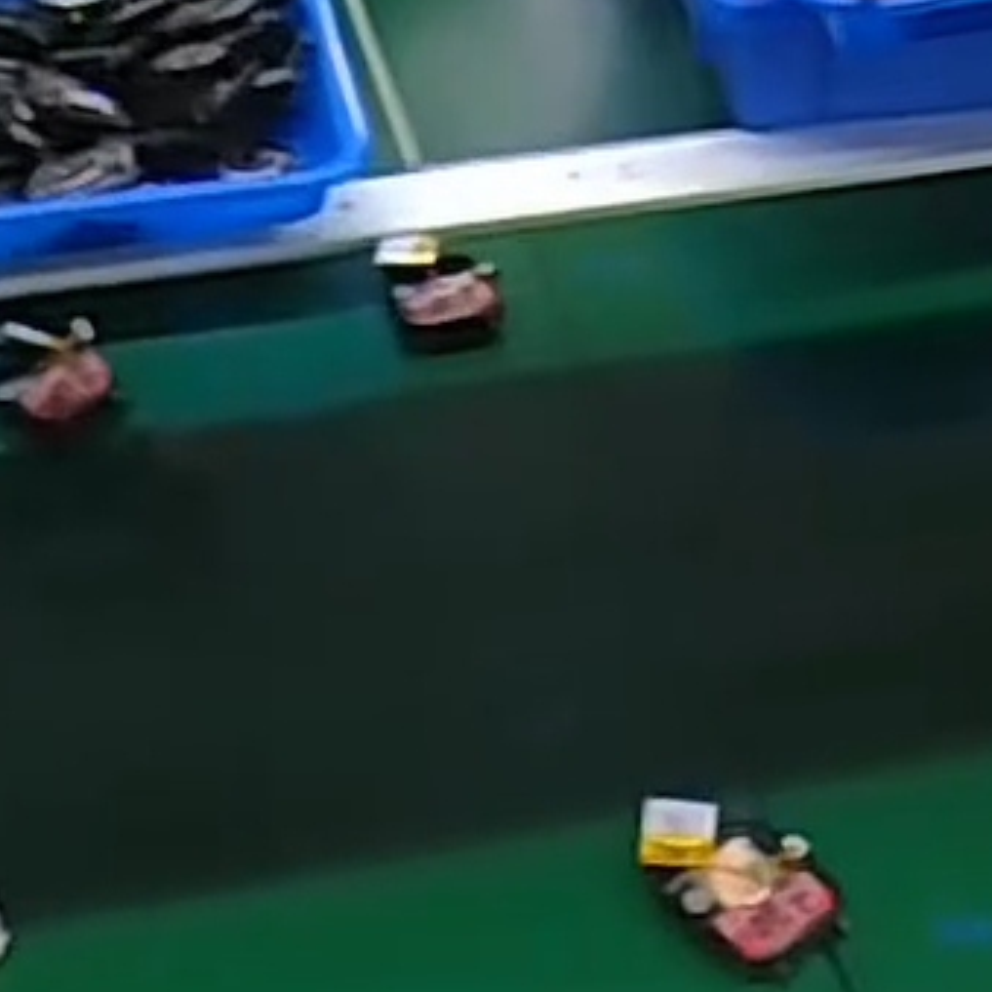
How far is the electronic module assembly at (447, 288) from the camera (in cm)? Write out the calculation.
Edges: (384, 294), (503, 295)
True size ≈ 4.3 cm
Size in pixels = √((503 - 384)² + (295 - 294)²) = 119 px
Focal length ≈ 1970 px
Depth = focal length × true size / size in pixels = 1970 × 4.3 / 119 = 71.2 cm
